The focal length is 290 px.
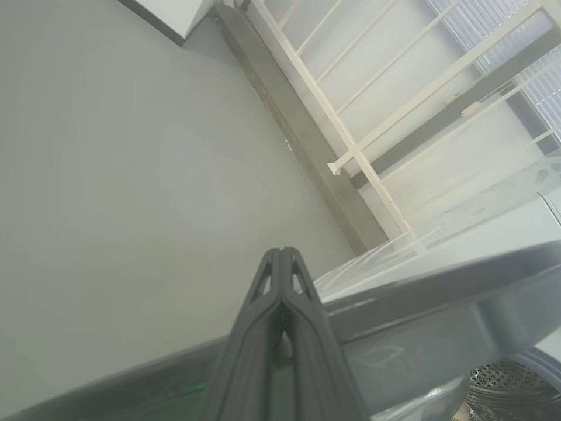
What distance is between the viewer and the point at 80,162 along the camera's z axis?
75.1 cm

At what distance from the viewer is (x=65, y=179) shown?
0.703 meters

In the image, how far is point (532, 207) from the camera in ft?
1.102

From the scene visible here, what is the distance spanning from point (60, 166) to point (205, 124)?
589mm

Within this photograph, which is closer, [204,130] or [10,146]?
[10,146]

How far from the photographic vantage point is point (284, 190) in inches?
50.98

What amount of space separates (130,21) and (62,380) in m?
1.341

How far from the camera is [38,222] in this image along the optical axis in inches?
24.23

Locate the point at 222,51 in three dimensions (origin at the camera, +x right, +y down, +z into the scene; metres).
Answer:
(-0.325, -0.898, 1.642)

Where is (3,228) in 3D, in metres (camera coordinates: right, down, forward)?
(-0.555, 0.036, 0.566)

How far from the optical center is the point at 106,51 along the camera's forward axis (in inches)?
40.96

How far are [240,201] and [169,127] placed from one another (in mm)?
366

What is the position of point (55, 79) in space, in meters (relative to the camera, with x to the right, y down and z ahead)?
(-0.659, -0.384, 0.847)

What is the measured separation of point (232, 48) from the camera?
5.430 ft

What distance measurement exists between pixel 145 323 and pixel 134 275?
0.120m

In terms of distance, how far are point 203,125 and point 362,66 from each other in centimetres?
71.3

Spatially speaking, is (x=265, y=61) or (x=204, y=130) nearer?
(x=204, y=130)

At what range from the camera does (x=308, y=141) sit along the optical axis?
1.465 meters

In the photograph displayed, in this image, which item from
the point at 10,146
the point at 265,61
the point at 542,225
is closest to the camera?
the point at 542,225

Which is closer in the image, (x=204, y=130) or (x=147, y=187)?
(x=147, y=187)

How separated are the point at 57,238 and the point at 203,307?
1.207 feet

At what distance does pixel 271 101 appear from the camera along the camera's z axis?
60.94 inches

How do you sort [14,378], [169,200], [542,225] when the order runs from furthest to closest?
[169,200] > [14,378] > [542,225]
